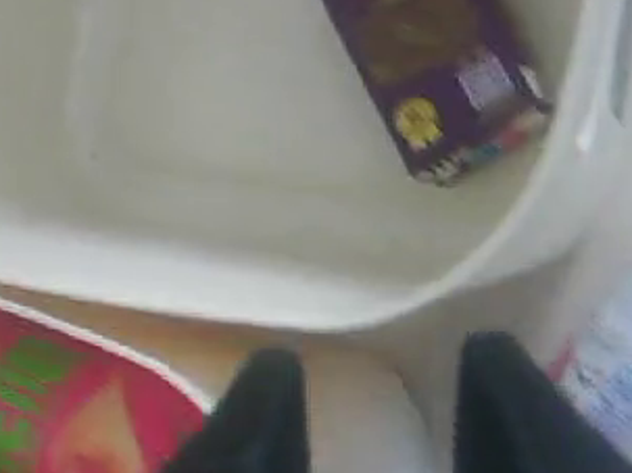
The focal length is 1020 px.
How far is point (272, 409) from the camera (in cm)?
10.6
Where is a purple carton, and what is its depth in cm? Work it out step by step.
Location: (426, 36)
Endpoints: (359, 74), (503, 2)
Apparent size = sqrt((503 - 359)^2 + (74 - 2)^2) = 161 px
True size: about 5.1 cm
Depth = focal length * true size / apparent size = 1020 * 5.1 / 161 = 32.3 cm
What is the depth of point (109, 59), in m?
0.41
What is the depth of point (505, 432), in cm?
10.1
